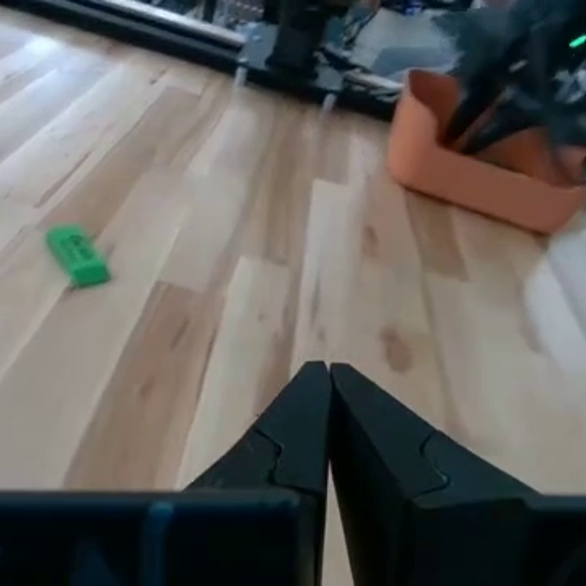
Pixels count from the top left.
- Camera distance of the green eraser?
- approximately 0.306m
- Where is the green eraser left-right relative to the gripper fingers, and how far?
- left 0.135m
